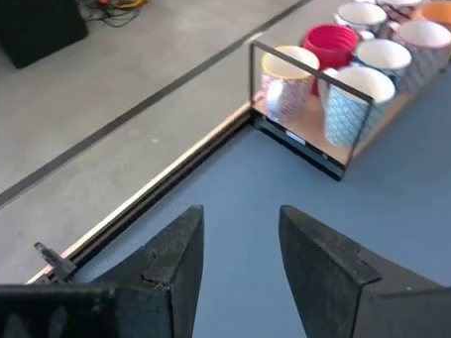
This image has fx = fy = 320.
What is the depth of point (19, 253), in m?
1.428
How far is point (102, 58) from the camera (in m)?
2.362
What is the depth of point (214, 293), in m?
0.443
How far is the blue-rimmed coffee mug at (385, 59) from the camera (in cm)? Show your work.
True size ~ 8.3 cm
Edges: (360, 44), (405, 72)
Size in the image = sqrt((405 - 360)**2 + (72 - 44)**2) = 53 px
Distance = focal length * true size / size in the image = 320 * 8.3 / 53 = 50.1 cm
